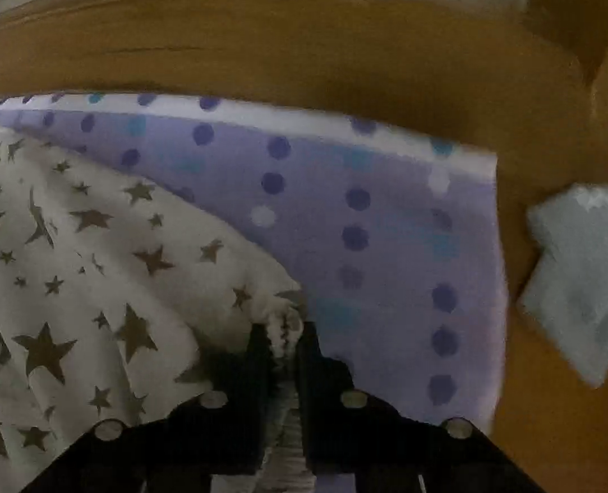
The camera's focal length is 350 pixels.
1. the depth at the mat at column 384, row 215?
0.149 meters from the camera.
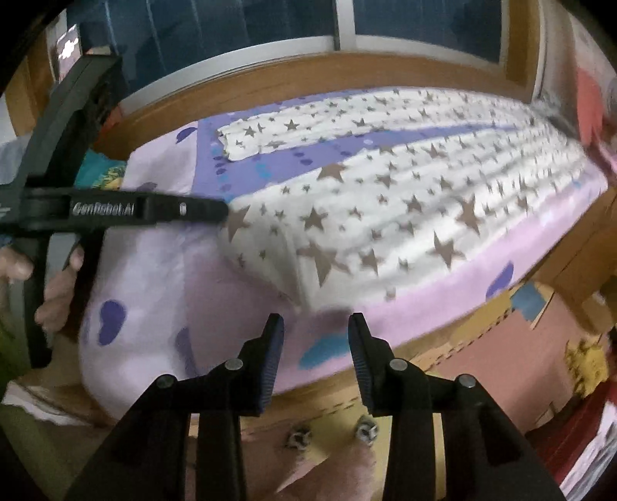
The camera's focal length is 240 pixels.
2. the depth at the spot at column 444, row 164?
0.214 meters from the camera.
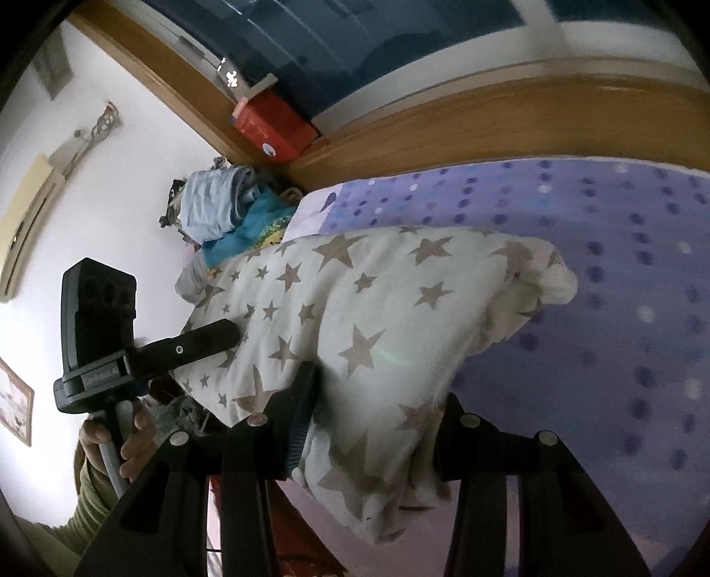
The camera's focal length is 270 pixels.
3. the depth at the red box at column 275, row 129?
0.532 meters from the camera.
